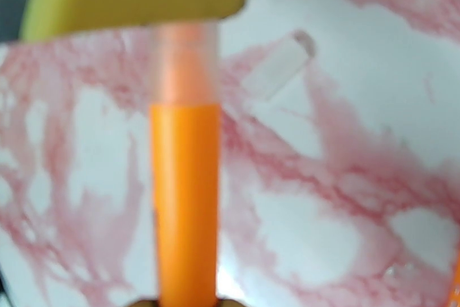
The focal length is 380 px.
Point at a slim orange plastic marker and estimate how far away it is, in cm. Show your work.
Location: (186, 107)
Edge pixels: (155, 222), (217, 222)
Apparent span = 217 − 155 = 62 px
Actual span ≈ 1.3 cm
Depth = focal length × actual span ÷ apparent span = 380 × 1.3 ÷ 62 = 8.0 cm
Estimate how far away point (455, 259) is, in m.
0.133
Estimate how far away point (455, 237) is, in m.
0.135
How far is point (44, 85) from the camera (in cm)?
27.9
